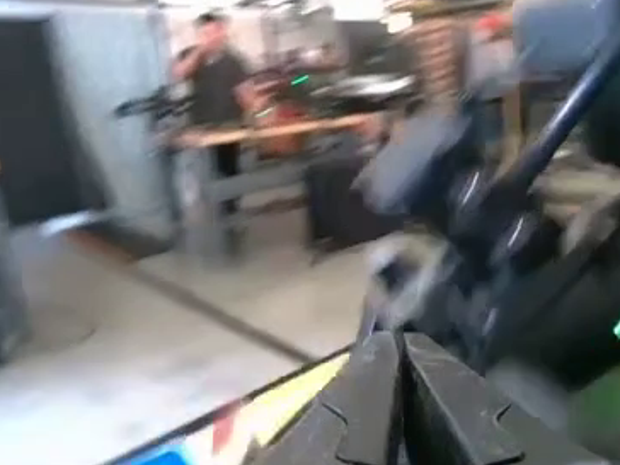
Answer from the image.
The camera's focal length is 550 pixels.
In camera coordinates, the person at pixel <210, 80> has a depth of 3.75 metres.
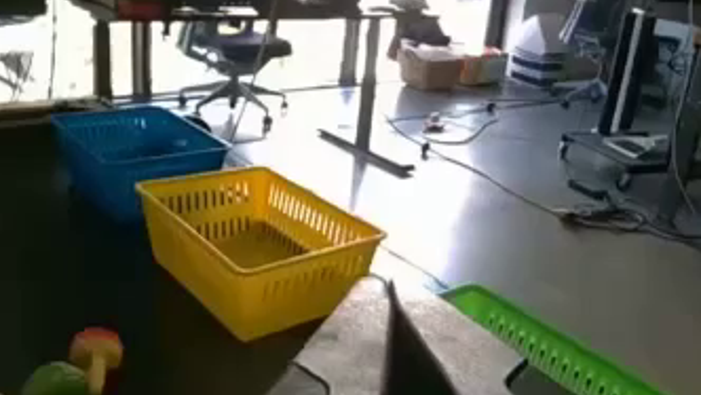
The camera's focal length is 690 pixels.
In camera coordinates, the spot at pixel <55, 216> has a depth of 0.56 metres.
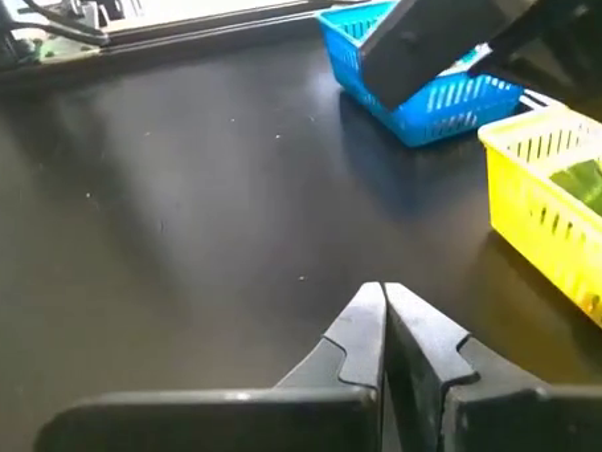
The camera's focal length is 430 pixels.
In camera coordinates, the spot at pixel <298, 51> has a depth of 0.46 metres.
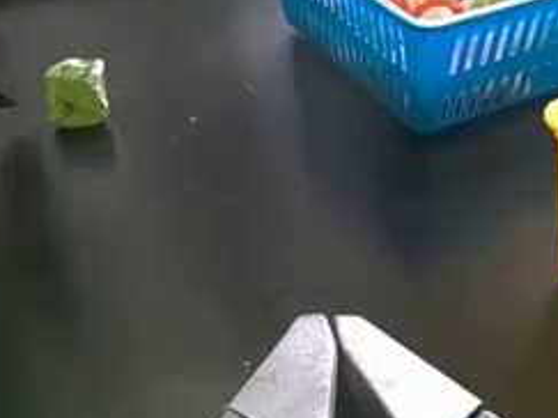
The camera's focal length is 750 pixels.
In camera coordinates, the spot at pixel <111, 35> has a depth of 0.41 metres.
